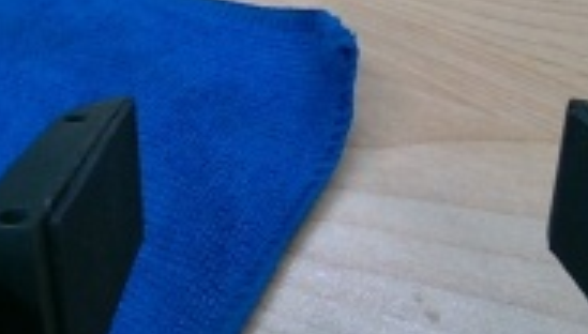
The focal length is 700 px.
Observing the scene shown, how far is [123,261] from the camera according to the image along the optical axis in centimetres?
9.7

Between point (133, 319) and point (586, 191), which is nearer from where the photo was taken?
point (586, 191)

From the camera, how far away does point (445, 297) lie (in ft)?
0.47

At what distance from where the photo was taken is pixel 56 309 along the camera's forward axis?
7.4cm

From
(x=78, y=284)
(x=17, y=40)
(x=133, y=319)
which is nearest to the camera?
(x=78, y=284)

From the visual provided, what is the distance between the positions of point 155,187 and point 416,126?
0.207 feet

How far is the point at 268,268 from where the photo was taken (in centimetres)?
14.6

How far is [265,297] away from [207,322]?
0.042ft

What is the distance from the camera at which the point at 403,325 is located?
0.459ft

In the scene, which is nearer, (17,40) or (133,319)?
(133,319)

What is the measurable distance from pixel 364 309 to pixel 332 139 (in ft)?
0.14

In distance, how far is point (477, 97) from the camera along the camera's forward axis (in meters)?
0.17

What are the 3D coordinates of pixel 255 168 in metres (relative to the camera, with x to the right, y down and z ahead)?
(-0.009, 0.000, 0.161)

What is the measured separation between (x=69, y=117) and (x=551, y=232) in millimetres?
74

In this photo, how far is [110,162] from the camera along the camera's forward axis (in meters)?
0.09

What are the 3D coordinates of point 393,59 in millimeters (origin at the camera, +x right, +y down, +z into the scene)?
(26, -28, 182)

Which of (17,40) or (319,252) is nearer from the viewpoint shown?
(319,252)

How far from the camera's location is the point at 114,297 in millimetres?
93

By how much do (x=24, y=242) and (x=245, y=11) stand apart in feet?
0.43

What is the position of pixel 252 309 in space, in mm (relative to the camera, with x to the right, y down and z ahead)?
(-8, 29, 143)

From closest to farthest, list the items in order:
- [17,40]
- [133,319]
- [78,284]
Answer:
[78,284] < [133,319] < [17,40]

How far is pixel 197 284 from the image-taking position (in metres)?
0.14

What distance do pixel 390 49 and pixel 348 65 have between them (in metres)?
0.02
